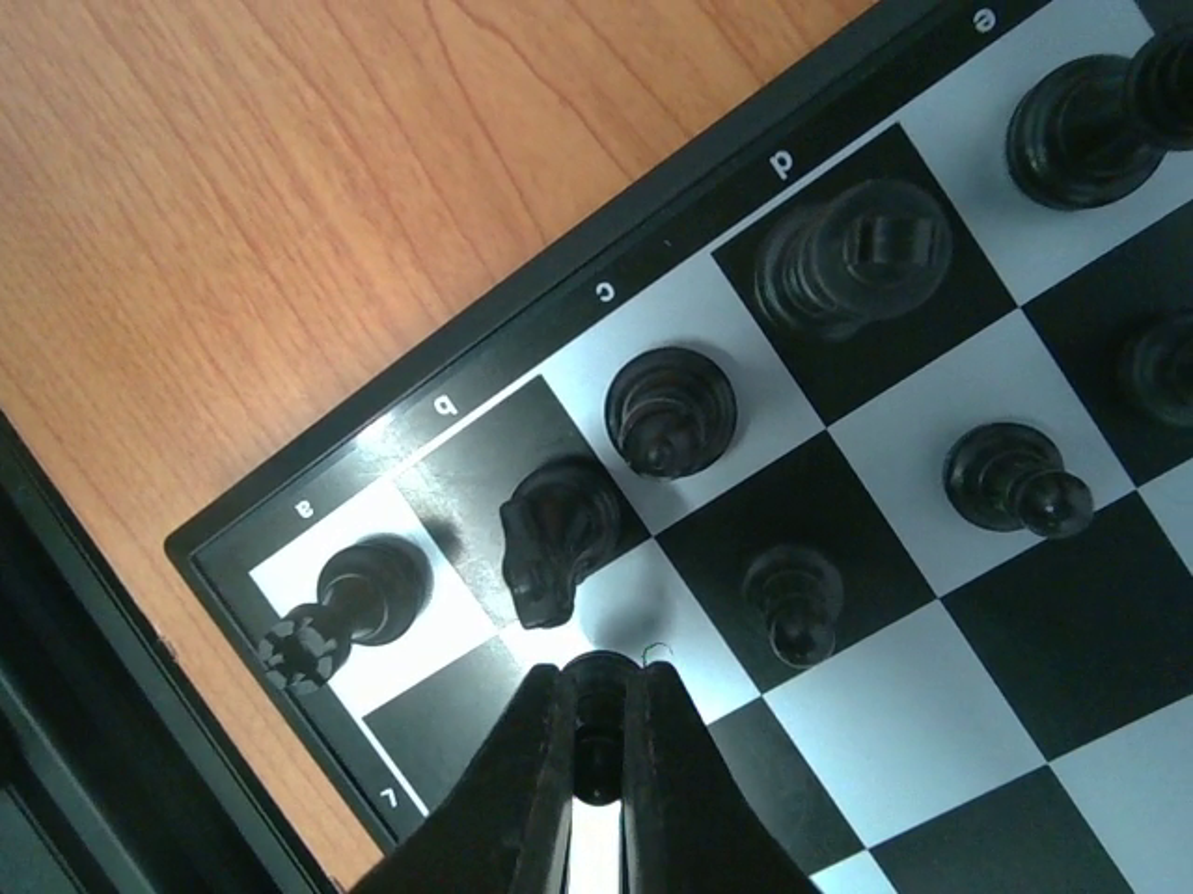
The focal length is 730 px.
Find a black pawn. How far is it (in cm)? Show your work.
Position in the image: (1009, 483)
Opposite edges: (1013, 529), (1028, 428)
Span in pixels = √((1028 − 1013)² + (529 − 428)²) = 102 px
Actual span ≈ 1.4 cm
Depth = focal length × actual span ÷ span in pixels = 730 × 1.4 ÷ 102 = 10.0 cm
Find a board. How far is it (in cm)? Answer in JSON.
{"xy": [988, 736], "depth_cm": 11.3}
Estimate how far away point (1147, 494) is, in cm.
10.4
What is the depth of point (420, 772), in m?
0.129
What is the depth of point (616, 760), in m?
0.089
